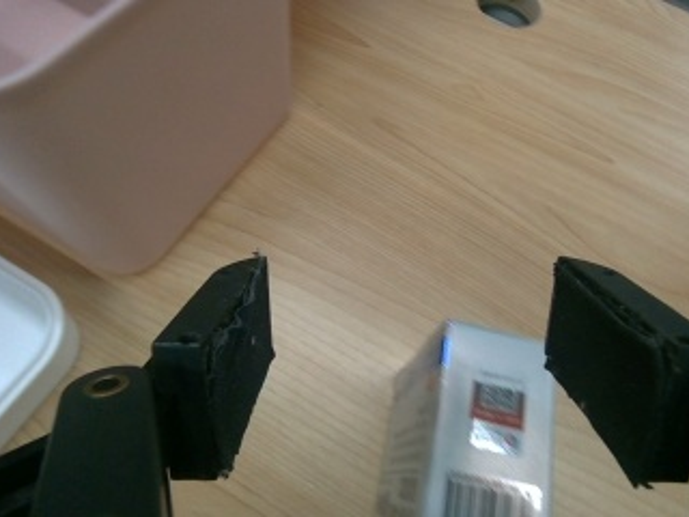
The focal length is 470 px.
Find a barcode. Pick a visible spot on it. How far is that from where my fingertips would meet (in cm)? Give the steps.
Where the fingertips would meet: pixel (406, 285), depth: about 11.2 cm
Barcode: pixel (479, 496), depth: about 12.5 cm
Forward = object depth - fingertip depth = 12.5 - 11.2 = 1.3 cm
Right of the fingertips: about 2.1 cm
Down from the fingertips: about 5.8 cm
Distance = sqrt(forward^2 + right^2 + down^2) = sqrt(1.3^2 + 2.1^2 + 5.8^2) = 6.3 cm
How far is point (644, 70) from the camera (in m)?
0.332
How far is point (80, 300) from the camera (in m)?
0.223
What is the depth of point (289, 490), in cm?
19.8
